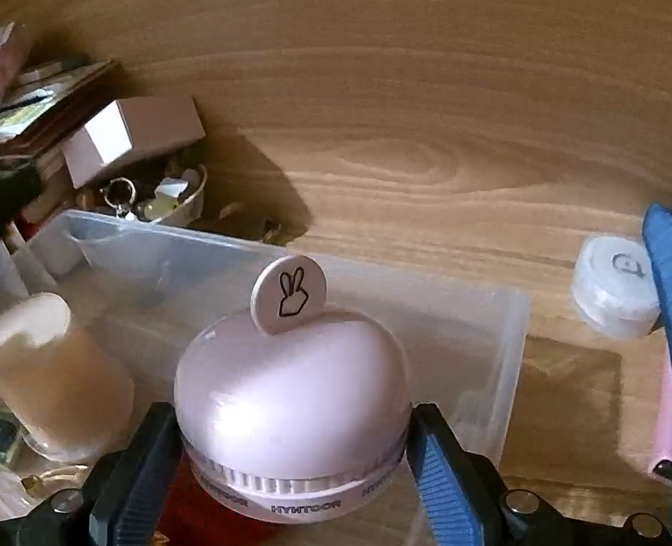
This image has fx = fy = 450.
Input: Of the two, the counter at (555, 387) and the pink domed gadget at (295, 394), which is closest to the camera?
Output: It's the pink domed gadget.
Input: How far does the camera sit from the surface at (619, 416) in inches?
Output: The surface at (619, 416) sits about 7.5 in away.
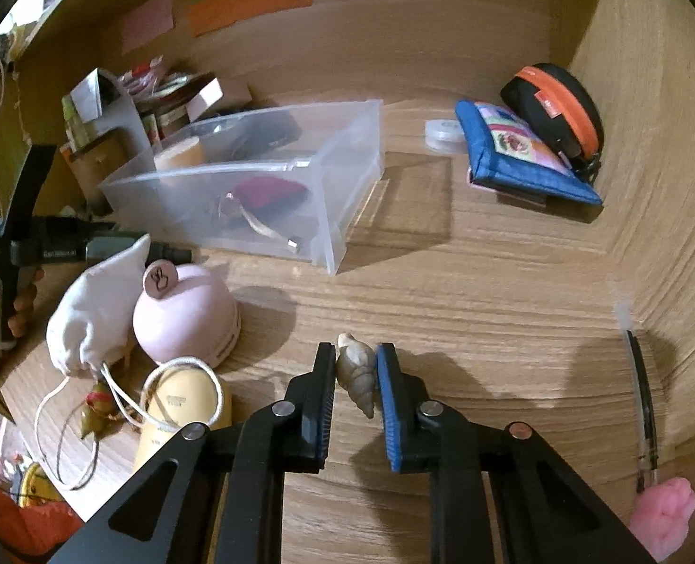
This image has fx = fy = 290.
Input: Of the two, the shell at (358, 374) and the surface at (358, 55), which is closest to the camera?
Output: It's the shell at (358, 374).
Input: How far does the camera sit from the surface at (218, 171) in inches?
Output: The surface at (218, 171) sits about 6.1 in away.
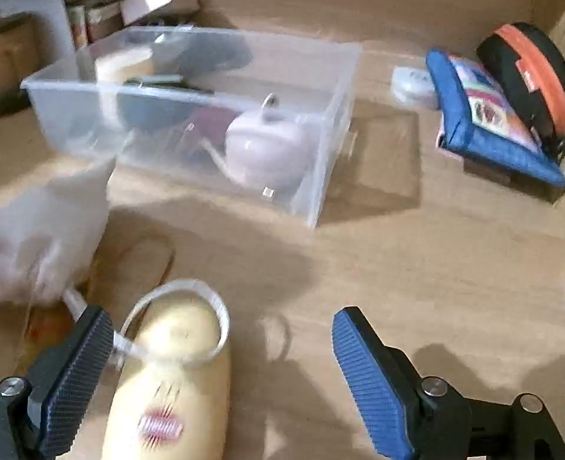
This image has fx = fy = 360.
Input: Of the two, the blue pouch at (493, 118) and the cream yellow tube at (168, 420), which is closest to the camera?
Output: It's the cream yellow tube.
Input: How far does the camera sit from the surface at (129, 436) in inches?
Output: The surface at (129, 436) sits about 4.3 in away.
